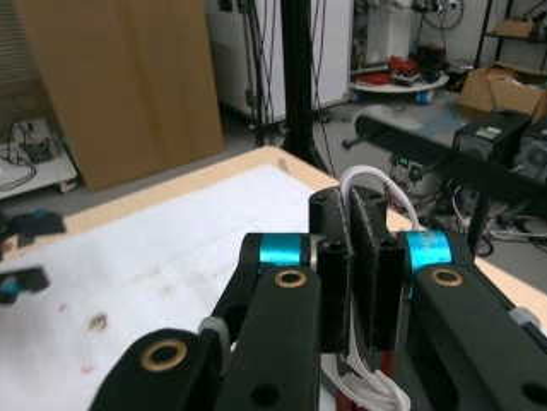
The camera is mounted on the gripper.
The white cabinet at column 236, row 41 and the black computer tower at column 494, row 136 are 153.0 cm apart.
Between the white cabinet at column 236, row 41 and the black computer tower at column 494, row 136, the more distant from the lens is the white cabinet.
